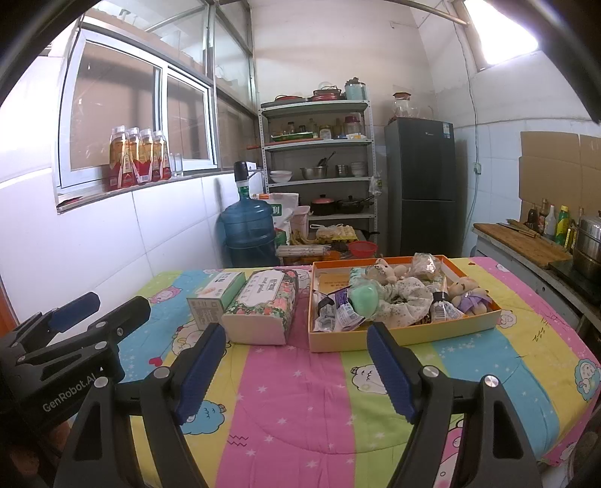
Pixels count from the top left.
Estimate the real-world distance between the surface at (x=183, y=418) and the surface at (x=370, y=443). Use cm.
18.5
In three-dimensional space, how far apart are the surface at (x=146, y=265) and the surface at (x=340, y=189), in cm?
202.8
Report the depth value at the surface at (x=230, y=217). Use cm.
106.2
What depth does the camera see the surface at (x=370, y=443) at, in cm?
15.9
How far is it from the surface at (x=342, y=393) over to the surface at (x=230, y=217), in cm?
98.9
At what distance from the camera does the surface at (x=146, y=265) appear, in cm?
57.9
Please report the distance between the lens and the surface at (x=342, y=393). Use cm.
22.1
